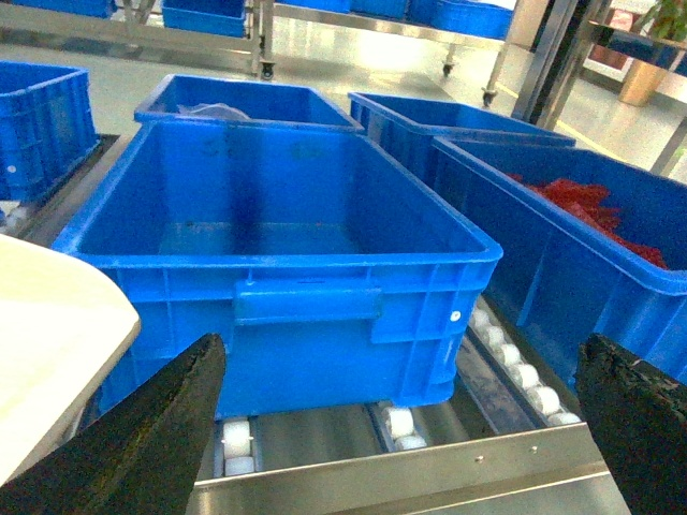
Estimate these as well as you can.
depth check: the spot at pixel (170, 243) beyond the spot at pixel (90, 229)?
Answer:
Yes.
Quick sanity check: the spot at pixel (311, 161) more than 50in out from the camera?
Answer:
No.
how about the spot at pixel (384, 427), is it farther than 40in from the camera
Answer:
No.
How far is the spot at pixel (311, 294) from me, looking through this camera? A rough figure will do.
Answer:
12in.
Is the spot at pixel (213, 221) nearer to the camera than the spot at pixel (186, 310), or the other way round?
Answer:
The spot at pixel (186, 310).
